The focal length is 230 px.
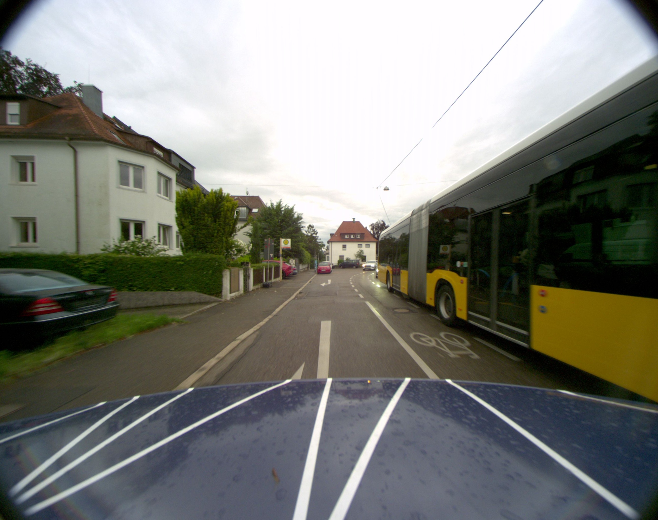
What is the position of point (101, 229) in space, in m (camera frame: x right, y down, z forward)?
(-11.63, -1.68, 11.77)

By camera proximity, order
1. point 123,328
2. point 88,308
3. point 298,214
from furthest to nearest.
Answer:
1. point 298,214
2. point 123,328
3. point 88,308

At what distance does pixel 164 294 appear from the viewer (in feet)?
30.0

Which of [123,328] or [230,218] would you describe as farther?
[230,218]

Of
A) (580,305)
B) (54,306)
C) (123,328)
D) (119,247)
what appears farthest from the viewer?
(119,247)

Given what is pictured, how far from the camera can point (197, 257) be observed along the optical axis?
362 inches

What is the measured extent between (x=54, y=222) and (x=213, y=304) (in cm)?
1037

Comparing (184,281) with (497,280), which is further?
(184,281)

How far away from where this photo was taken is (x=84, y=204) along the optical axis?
11664mm

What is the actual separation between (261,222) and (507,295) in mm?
31038

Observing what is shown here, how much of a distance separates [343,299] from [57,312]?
26.8ft

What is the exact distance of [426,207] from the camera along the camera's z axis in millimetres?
6707

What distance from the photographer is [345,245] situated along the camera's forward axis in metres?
59.6

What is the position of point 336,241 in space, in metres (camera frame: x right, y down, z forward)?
(1.68, -5.42, 59.24)

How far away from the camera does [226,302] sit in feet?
30.5

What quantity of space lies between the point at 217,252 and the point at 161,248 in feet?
22.8

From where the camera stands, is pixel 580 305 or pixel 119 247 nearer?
pixel 580 305

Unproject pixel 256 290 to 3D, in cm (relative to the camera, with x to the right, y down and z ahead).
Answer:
(-413, 156, 1288)

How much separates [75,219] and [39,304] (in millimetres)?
11567

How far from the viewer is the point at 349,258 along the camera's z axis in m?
59.8

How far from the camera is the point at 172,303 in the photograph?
29.1 ft

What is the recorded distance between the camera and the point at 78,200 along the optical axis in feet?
38.1

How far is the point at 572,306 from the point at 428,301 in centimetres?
371
